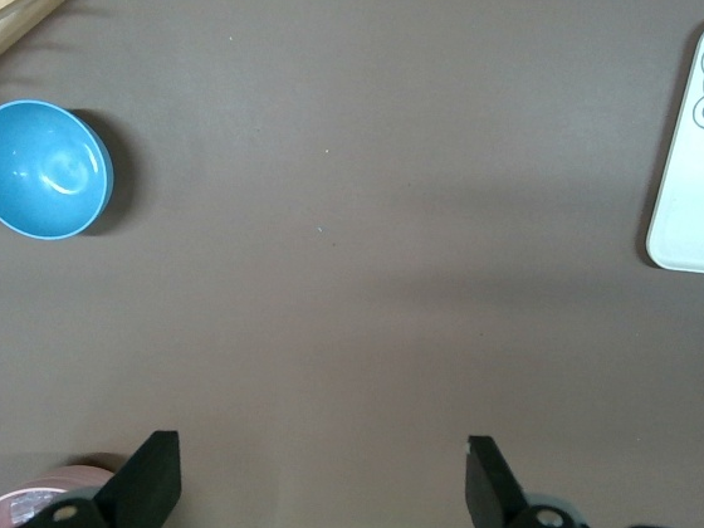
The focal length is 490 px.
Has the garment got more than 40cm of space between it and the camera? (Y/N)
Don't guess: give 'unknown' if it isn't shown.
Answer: unknown
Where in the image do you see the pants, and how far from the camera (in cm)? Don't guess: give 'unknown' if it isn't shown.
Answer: unknown
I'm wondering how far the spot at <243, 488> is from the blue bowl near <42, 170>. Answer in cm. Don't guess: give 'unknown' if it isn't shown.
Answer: 44.2cm
